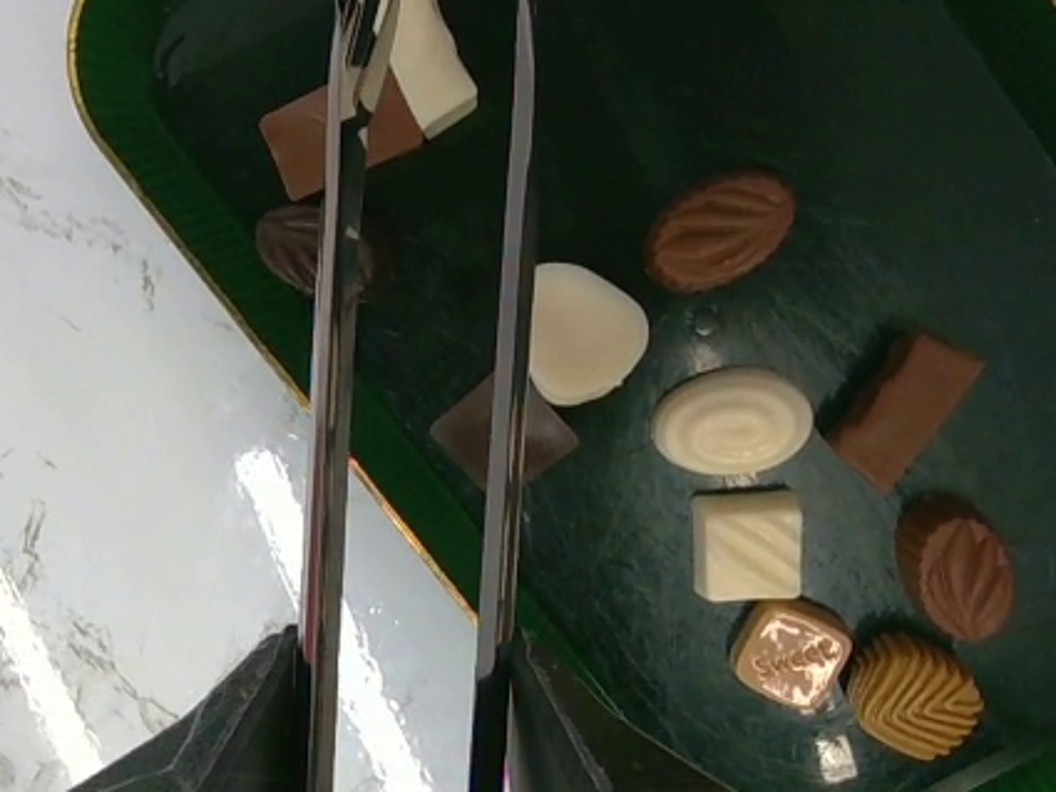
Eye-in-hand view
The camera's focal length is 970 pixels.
Of right or left, which half of the picture contains the part of the dark green tray at x=990, y=204? right
Is the dark green tray at x=990, y=204 closest to the right or left edge of the photo? right
